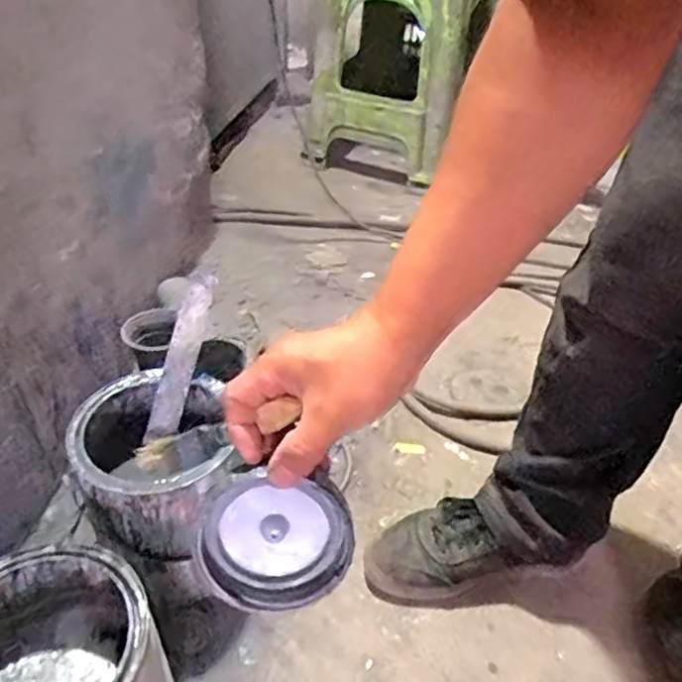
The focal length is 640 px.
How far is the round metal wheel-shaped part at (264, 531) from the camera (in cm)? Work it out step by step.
Endpoints: (195, 542), (354, 542)
Real size ≈ 10.2 cm
Size in pixels = 354 − 195 = 159 px
Depth = focal length × real size / size in pixels = 640 × 10.2 / 159 = 41.1 cm
